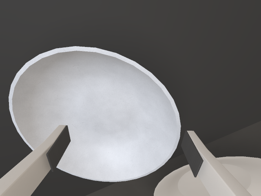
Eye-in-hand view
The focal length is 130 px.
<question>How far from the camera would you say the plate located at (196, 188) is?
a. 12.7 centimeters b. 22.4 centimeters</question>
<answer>b</answer>
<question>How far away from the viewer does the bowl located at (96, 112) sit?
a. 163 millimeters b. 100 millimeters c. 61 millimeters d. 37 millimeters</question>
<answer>a</answer>
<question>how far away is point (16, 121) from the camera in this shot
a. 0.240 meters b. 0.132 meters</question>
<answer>b</answer>
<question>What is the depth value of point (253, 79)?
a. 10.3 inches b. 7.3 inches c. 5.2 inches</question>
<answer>c</answer>
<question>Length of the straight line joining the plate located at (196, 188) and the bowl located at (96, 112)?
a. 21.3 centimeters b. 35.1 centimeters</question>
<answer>a</answer>
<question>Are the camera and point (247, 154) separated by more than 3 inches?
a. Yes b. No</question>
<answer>a</answer>
